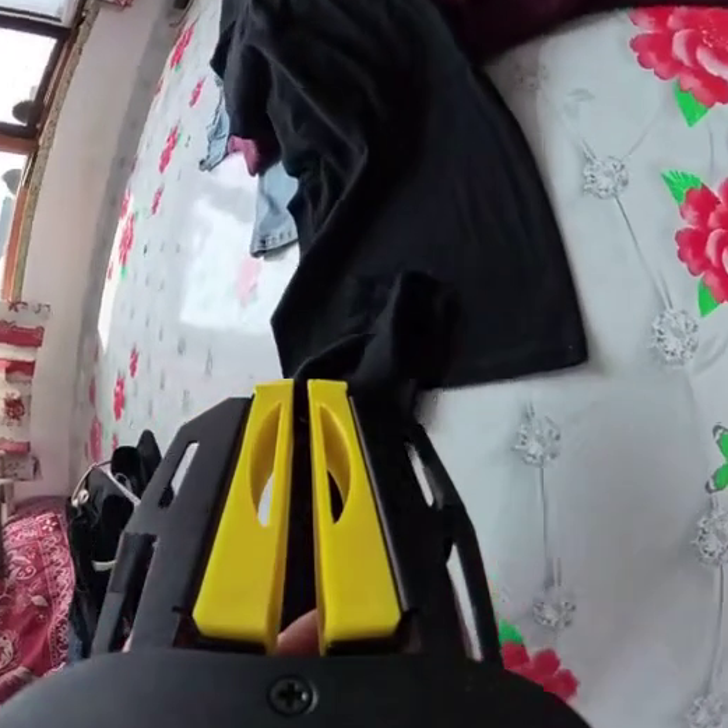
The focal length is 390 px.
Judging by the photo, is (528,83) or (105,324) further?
(105,324)

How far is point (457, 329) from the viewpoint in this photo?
13.65 inches

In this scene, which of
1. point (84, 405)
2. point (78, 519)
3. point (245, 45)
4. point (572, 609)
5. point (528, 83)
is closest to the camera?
point (572, 609)

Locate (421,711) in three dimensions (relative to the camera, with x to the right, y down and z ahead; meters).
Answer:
(0.011, 0.047, 0.041)

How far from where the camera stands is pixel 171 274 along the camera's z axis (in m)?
0.88

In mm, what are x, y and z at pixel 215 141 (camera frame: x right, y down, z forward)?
(-313, -514, 773)

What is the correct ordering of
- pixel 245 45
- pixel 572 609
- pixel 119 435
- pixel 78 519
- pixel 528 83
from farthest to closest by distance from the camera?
pixel 119 435 → pixel 78 519 → pixel 245 45 → pixel 528 83 → pixel 572 609

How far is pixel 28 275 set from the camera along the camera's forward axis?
1.32 m

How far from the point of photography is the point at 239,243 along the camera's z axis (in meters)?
0.65

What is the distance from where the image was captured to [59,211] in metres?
1.35

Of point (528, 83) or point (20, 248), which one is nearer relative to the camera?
point (528, 83)

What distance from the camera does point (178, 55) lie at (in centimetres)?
125.6

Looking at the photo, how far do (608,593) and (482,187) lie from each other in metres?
0.34

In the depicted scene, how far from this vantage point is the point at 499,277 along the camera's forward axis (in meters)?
0.32

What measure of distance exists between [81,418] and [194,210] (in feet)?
4.51

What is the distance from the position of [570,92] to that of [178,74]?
59.92 inches

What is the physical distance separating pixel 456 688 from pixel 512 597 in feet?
0.96

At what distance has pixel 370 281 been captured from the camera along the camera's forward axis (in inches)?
16.74

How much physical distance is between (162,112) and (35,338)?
116.7 centimetres

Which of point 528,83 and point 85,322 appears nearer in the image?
point 528,83

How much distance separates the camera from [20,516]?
145.0cm

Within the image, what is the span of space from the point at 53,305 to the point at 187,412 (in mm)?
1338

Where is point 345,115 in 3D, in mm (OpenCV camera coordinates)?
(-9, -277, 394)
